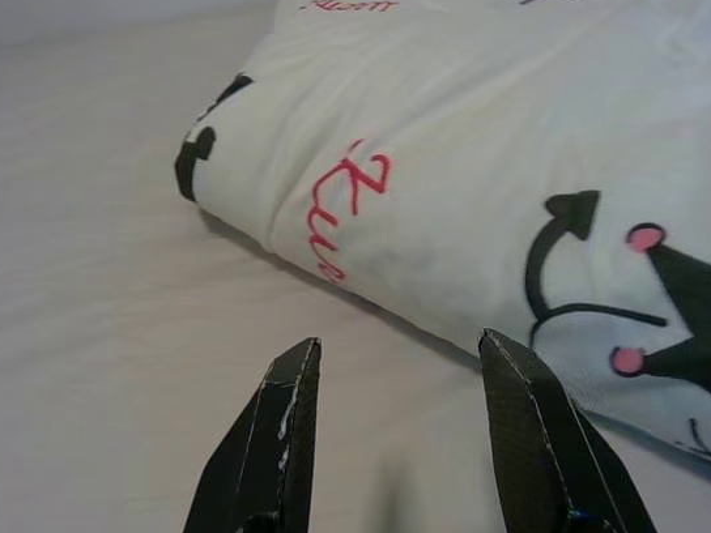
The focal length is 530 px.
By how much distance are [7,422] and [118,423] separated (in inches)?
2.93

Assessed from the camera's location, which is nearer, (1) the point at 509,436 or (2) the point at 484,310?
(1) the point at 509,436

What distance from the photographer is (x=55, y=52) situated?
0.84 metres

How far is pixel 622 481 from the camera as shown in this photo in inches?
2.77

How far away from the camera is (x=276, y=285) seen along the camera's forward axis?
30.7 cm

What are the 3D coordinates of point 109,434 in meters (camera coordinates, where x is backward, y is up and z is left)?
(-0.261, -0.082, 0.120)

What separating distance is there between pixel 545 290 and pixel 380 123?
0.341ft

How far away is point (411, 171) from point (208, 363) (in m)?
0.15

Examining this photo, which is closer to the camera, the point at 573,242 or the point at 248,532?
the point at 248,532

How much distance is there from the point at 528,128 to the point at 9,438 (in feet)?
0.96

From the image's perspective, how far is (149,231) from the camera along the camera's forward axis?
0.39 metres

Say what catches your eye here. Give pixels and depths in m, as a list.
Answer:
- bed sheet (85, 277): 0.375 m

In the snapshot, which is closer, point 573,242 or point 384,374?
point 573,242

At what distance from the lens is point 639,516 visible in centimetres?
6.6

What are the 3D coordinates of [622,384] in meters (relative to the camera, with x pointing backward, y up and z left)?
(-0.168, -0.037, -0.085)

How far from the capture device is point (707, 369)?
0.15m

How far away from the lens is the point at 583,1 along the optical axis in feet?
0.86

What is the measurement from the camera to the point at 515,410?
3.51 inches
